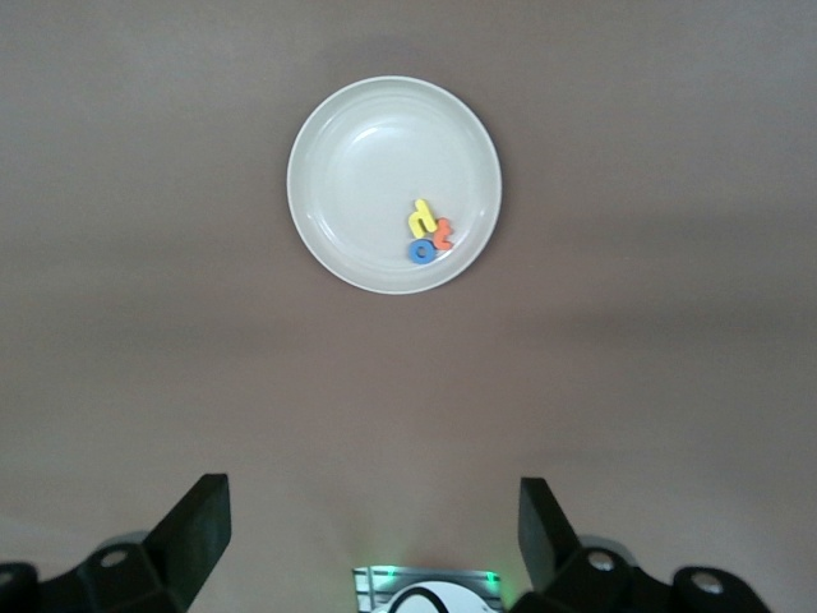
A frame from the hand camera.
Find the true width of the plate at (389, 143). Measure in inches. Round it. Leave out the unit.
8
